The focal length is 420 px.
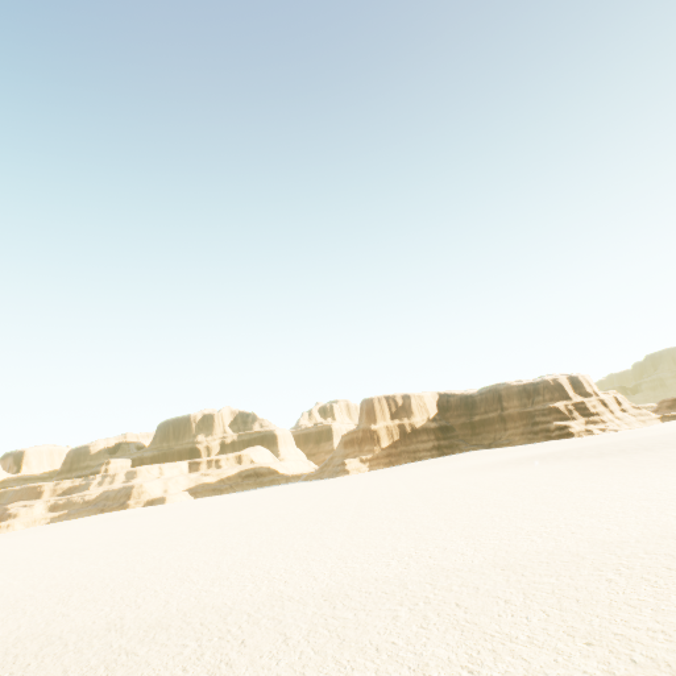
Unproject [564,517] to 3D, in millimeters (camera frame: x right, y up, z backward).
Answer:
(6942, -5483, -12827)

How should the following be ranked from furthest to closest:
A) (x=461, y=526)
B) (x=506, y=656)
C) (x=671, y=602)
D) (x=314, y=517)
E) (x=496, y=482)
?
(x=496, y=482)
(x=314, y=517)
(x=461, y=526)
(x=671, y=602)
(x=506, y=656)

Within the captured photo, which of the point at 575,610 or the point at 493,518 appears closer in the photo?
the point at 575,610

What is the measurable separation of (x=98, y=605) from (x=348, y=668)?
957cm

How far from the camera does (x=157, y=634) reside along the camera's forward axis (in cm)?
879

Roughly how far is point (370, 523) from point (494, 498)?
5.88 m

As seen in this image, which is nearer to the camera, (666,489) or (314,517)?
(666,489)

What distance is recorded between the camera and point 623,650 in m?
5.01

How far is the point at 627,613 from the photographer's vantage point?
5.90 meters

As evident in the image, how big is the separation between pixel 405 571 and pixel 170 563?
1116 centimetres

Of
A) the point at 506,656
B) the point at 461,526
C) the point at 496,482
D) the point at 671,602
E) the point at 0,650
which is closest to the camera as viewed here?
the point at 506,656

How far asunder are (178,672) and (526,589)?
19.0 feet

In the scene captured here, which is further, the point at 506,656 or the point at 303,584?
the point at 303,584

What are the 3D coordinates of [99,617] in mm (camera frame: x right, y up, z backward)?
(-5711, -6758, -10920)

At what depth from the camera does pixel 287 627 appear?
7.82 m

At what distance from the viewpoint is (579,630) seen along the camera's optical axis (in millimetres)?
5691

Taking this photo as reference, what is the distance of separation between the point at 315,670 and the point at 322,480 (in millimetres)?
77940

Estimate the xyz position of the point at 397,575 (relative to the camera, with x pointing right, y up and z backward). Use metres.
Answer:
(1.39, -5.41, -9.87)

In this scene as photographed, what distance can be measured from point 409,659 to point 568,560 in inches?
187

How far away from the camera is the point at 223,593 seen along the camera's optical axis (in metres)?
11.0

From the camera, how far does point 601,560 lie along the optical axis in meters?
8.28

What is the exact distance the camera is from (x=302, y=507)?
104ft

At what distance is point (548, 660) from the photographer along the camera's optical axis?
510 cm
